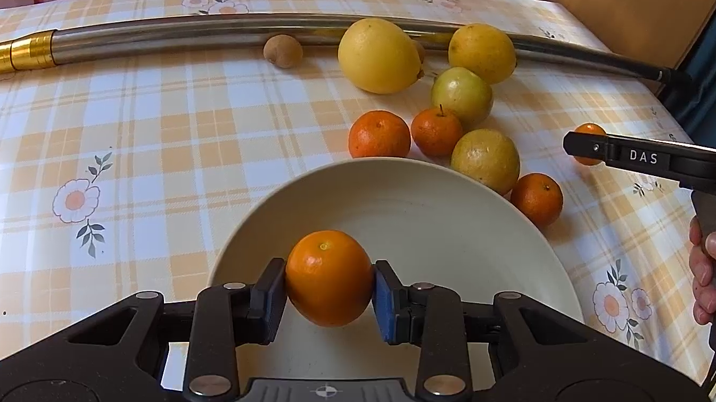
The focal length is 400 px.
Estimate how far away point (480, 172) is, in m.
0.229
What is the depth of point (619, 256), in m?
0.246
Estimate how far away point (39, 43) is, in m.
0.245
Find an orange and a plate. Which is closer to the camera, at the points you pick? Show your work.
Orange: at (329, 271), depth ≈ 12.9 cm
Plate: at (442, 228), depth ≈ 22.8 cm
Comparison: 12.9 < 22.8
Answer: orange
